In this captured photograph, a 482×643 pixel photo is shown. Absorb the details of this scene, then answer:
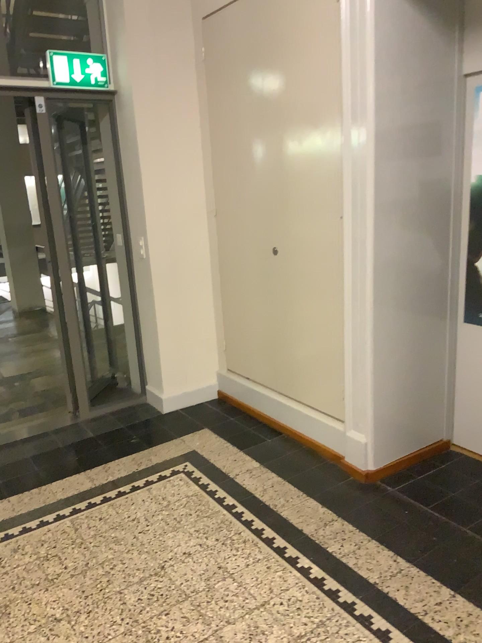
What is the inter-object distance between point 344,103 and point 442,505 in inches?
75.5

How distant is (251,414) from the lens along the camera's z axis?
3.61m

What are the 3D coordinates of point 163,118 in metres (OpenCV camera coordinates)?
(-0.49, -1.25, 3.39)

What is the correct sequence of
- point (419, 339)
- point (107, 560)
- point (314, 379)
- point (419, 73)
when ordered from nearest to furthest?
point (107, 560), point (419, 73), point (419, 339), point (314, 379)

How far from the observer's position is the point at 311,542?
2.28 meters

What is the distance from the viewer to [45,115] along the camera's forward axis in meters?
3.55

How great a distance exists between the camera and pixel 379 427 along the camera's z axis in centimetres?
273

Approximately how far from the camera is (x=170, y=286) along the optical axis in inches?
143

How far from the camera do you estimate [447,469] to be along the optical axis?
280cm

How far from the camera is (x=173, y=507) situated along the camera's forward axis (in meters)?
2.60

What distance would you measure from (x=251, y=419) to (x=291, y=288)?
3.32ft

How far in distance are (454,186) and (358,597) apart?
1.97m

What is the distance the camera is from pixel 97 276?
13.8 feet

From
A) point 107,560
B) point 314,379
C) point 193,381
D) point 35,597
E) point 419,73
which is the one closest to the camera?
point 35,597

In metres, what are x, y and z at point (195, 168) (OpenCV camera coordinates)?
(-0.30, -0.98, 3.58)

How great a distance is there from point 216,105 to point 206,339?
1567 millimetres

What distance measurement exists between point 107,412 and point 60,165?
5.79ft

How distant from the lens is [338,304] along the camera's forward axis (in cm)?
275

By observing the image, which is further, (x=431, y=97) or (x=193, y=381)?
(x=193, y=381)

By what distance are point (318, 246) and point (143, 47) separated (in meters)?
1.66

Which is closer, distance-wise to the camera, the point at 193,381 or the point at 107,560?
the point at 107,560

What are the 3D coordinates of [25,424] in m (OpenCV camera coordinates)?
(-1.46, 0.75, 3.63)

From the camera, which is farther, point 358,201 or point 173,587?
point 358,201
